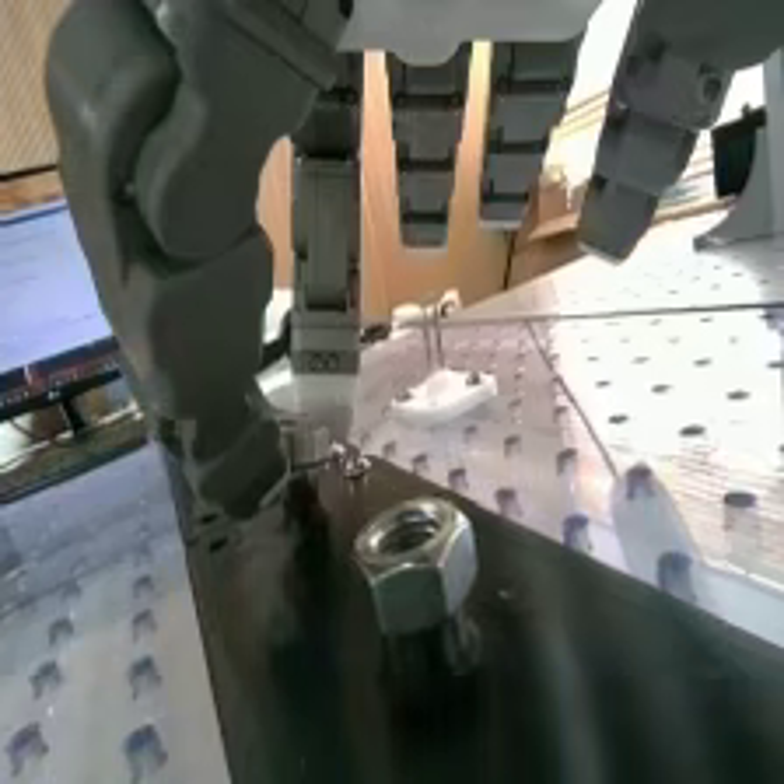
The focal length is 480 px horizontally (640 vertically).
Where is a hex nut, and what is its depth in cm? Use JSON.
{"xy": [418, 565], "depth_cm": 7.2}
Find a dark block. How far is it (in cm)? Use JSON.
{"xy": [544, 673], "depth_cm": 7.3}
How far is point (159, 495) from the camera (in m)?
0.248
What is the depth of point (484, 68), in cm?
322.3
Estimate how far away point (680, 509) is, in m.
0.108
